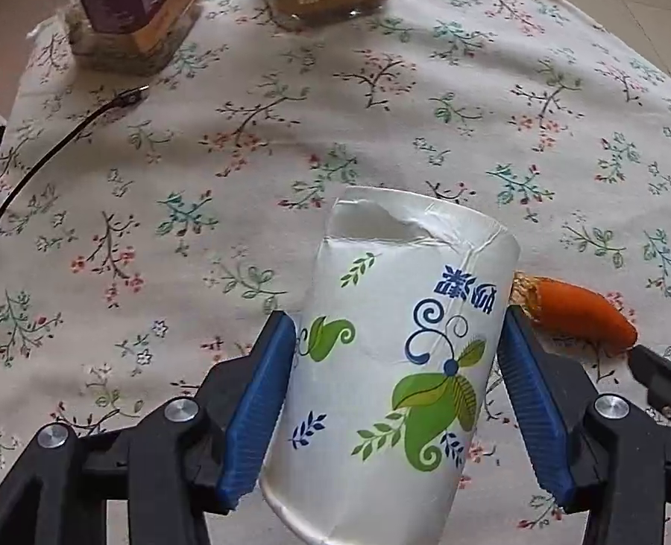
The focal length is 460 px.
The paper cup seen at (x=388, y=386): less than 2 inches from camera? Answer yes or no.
No.

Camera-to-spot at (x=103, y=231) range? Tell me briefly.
Approximately 10.0 inches.

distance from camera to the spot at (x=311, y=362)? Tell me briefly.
Looks like 4.2 inches.

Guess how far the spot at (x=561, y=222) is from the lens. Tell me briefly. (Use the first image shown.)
9.7 inches.

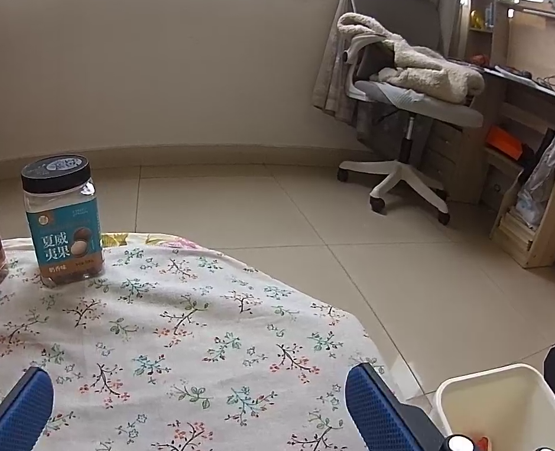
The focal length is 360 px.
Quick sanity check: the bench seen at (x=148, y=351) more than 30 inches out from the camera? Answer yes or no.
No.

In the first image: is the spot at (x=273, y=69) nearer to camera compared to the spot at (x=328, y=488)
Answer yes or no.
No.

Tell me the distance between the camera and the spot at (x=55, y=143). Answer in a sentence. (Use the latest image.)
The depth is 55.5 inches.

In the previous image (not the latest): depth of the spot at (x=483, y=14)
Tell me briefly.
Estimated at 12.3 inches.

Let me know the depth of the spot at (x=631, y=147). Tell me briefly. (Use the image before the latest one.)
About 10.5 inches.

